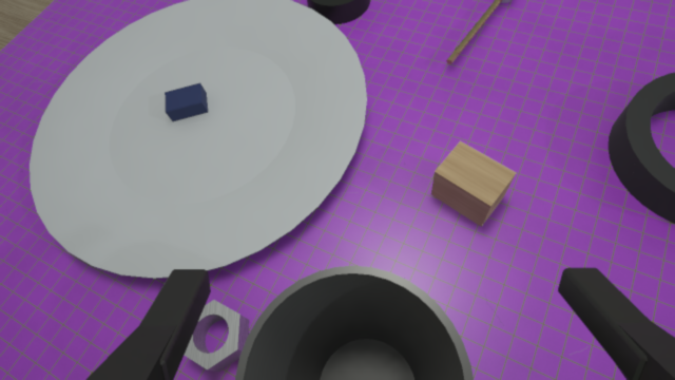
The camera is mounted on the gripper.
Measured against the block at [186, 102] and the nut, the gripper tips sit closer to the nut.
For the jaws to reach the surface at [93, 292], they need to travel 0.168 metres left, 0.111 metres down and 0.139 metres forward.
In the gripper's forward direction, the gap from the tips to the surface at [233, 211] measures 0.162 metres.
Seen from the wrist camera, the plate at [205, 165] is offset from the fingertips by 0.104 metres left.
To line the gripper up with the block at [471, 183], it needs to move 0.067 metres right.
